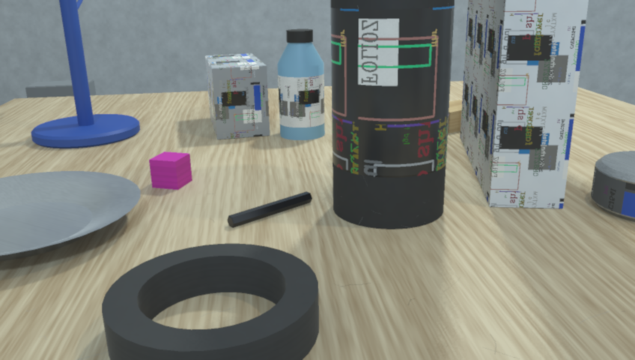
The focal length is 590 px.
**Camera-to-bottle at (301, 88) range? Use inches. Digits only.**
25.8

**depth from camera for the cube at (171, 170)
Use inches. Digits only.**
20.4

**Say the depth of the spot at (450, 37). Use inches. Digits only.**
16.1

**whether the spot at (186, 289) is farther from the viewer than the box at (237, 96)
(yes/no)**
no

